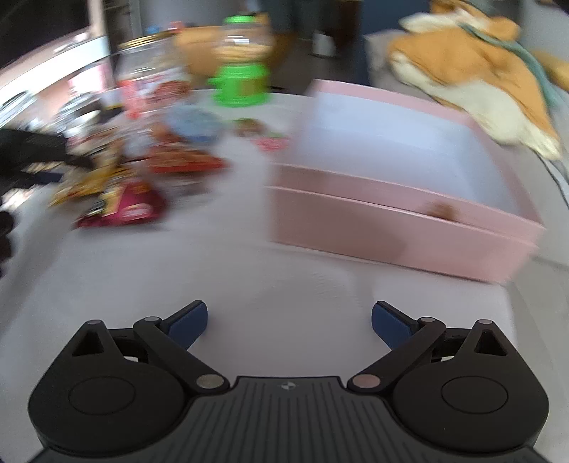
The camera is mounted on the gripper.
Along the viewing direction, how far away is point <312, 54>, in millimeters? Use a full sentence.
Along the camera's viewing axis, point <312, 54> is 2982 mm out.
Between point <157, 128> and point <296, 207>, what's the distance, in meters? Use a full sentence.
Between point <157, 128> and point <296, 207>, the distance is 0.221 m.
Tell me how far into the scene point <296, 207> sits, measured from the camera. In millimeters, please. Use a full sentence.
Looking through the camera, point <296, 207> is about 167 mm away.
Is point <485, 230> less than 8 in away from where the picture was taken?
Yep
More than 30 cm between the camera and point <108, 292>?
Nope
